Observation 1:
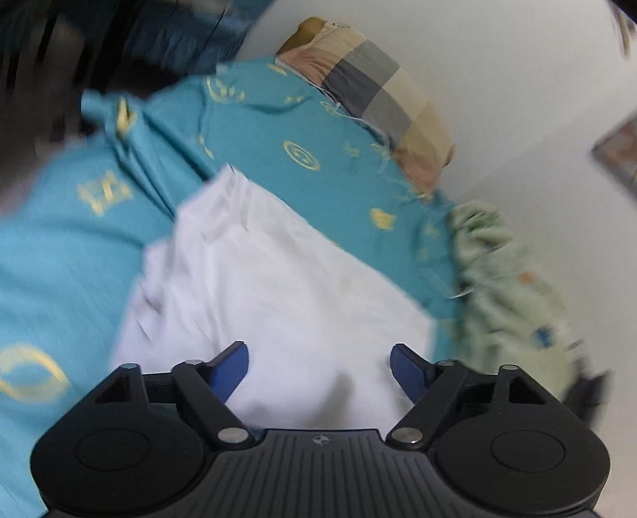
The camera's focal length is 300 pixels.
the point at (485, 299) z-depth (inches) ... 23.4
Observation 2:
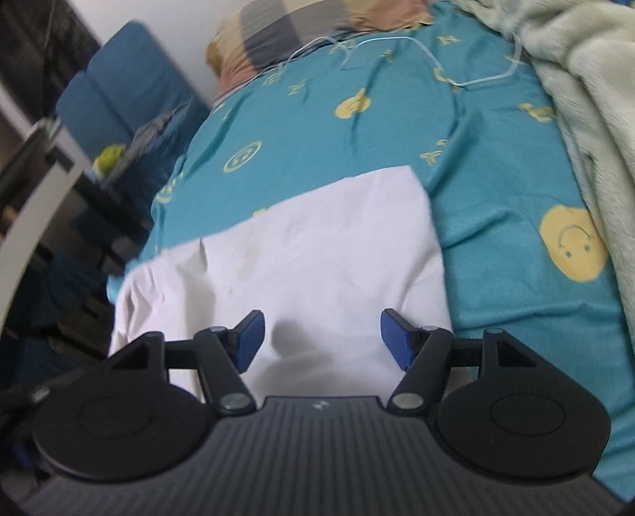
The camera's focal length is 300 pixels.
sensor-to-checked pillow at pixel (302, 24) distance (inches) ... 27.8
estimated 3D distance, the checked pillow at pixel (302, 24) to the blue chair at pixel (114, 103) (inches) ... 37.5
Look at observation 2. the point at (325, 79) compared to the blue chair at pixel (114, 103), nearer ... point at (325, 79)
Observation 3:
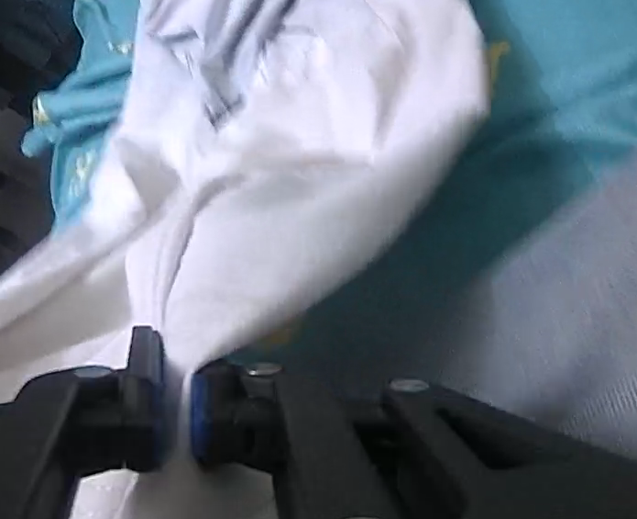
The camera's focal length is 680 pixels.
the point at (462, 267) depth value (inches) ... 13.1
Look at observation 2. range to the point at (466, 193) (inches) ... 9.6
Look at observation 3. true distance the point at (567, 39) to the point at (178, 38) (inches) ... 11.5
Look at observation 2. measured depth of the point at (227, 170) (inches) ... 18.5
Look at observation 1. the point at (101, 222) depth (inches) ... 7.8
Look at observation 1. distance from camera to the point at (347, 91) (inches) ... 32.2
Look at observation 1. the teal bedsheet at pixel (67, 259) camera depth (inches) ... 6.5
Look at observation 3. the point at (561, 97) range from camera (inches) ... 13.1
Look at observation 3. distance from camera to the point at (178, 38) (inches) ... 19.4
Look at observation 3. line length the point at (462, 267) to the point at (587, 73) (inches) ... 4.7
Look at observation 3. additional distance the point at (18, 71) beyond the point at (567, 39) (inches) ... 28.8
